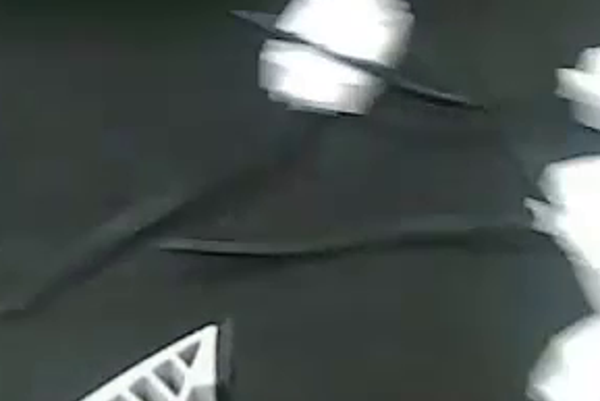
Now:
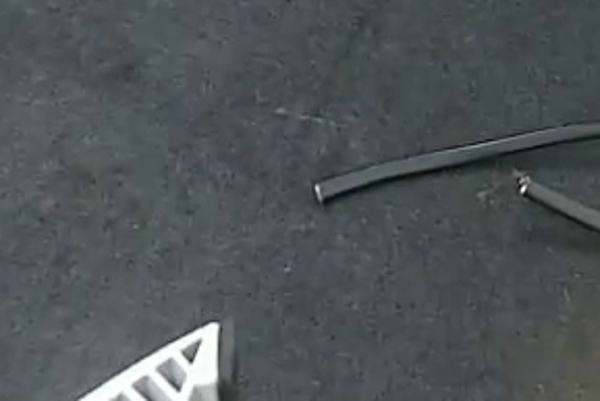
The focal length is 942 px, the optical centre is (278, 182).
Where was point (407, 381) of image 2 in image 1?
out of view
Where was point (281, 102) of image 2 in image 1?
out of view
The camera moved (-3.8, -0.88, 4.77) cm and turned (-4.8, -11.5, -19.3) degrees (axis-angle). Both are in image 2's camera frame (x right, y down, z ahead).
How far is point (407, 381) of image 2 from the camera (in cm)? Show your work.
Same point in image 1: out of view, so can't triangulate
Depth by eye ≈ 22.2 cm
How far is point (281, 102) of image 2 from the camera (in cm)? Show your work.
Same point in image 1: out of view, so can't triangulate
Depth by eye ≈ 25.8 cm
